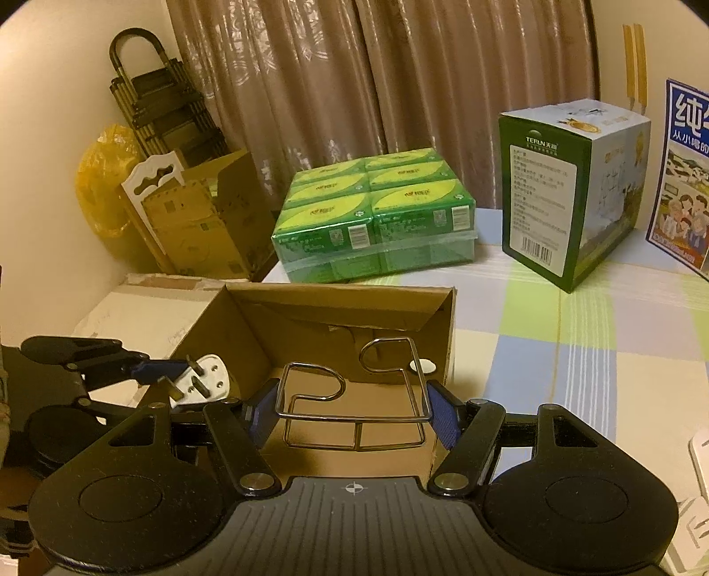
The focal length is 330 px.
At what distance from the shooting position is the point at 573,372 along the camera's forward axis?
0.929ft

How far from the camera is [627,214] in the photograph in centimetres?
36.3

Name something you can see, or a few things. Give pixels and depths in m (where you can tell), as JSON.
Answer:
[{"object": "bent wire rack", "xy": [355, 399]}, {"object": "checked tablecloth", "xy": [576, 355], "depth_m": 0.297}]

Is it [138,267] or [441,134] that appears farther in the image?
[138,267]

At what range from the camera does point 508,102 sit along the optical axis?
3.180 ft

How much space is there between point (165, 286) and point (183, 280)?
100 mm

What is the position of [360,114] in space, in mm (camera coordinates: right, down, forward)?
(26, -831, 1264)

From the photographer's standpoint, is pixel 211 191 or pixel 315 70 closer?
pixel 211 191

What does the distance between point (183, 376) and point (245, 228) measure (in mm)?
955

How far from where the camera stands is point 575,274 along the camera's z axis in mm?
339

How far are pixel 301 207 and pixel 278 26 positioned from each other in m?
1.25

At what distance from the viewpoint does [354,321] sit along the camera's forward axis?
0.892ft

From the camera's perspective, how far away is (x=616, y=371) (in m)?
0.27

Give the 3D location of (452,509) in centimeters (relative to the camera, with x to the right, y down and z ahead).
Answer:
(1.7, 3.6, 4.9)

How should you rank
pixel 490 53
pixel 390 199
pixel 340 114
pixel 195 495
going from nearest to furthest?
pixel 195 495
pixel 390 199
pixel 490 53
pixel 340 114

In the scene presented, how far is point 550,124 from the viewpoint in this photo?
0.26 m

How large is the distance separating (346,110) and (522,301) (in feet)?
4.11

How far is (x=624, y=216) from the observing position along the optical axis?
1.172 feet
